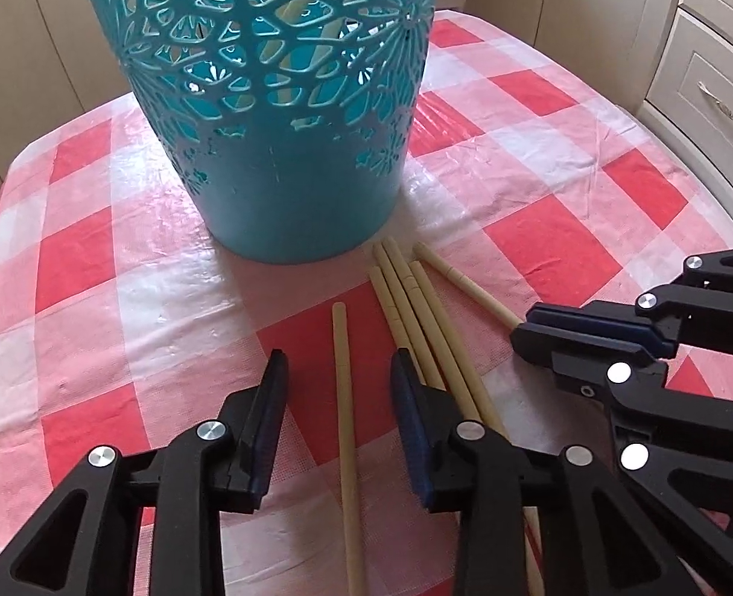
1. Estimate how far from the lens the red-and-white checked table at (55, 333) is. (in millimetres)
It's about 131 mm away.
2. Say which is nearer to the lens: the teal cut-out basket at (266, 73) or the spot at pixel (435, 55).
The teal cut-out basket at (266, 73), by the look of it.
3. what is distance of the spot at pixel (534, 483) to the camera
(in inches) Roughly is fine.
About 3 in from the camera.
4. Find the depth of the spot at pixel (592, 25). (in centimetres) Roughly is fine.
I'd estimate 52 cm.
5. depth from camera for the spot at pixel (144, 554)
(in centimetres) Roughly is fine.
It's roughly 9 cm from the lens.
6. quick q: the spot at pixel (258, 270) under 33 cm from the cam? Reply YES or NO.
YES
